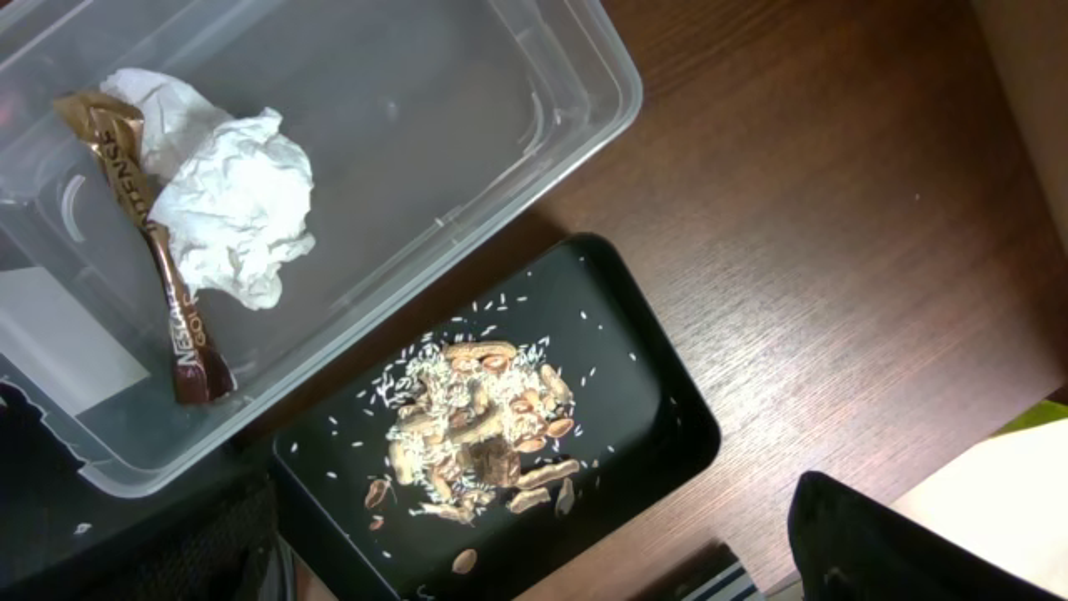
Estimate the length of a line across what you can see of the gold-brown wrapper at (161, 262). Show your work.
Physical size: about 17.3 cm
Edge pixels: (90, 92), (219, 398)
Size in pixels = sqrt((219 - 90)^2 + (398 - 92)^2) = 332 px
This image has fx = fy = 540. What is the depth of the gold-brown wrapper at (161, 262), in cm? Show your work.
Distance = focal length * physical size / size in pixels = 540 * 17.3 / 332 = 28.1 cm
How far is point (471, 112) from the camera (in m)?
0.345
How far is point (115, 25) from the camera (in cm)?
27.9
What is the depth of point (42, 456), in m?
0.337
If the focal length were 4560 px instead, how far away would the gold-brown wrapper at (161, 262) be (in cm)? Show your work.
Distance = focal length * physical size / size in pixels = 4560 * 17.3 / 332 = 237.6 cm
